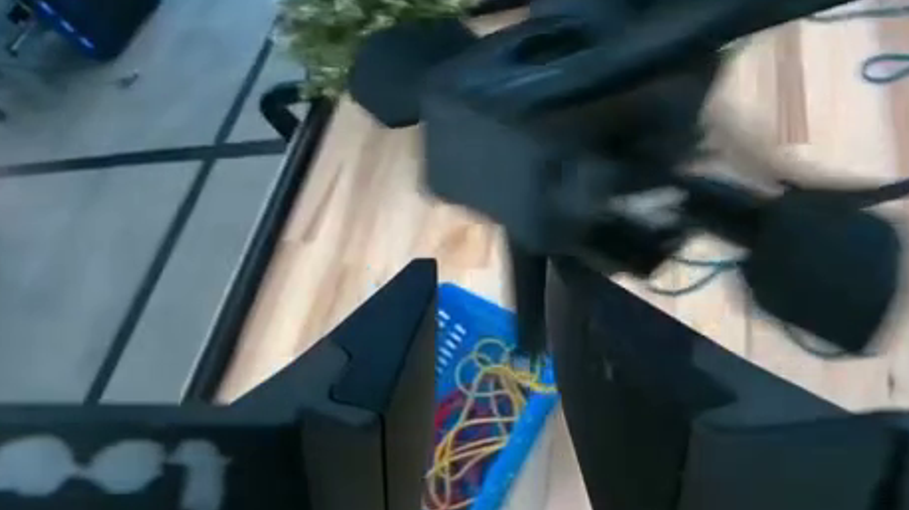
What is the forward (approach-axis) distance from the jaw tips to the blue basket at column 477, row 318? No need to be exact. Approximately 32 centimeters.
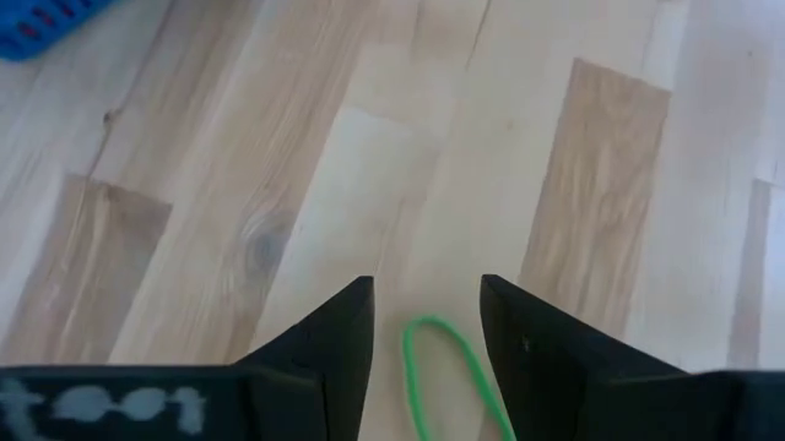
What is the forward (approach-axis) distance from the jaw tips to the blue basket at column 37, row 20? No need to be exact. Approximately 6 centimeters.
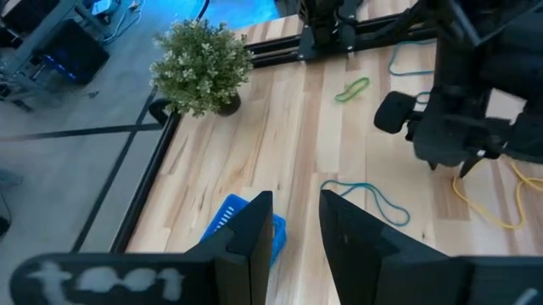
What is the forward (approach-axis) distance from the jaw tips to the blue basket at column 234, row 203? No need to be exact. Approximately 30 centimeters.
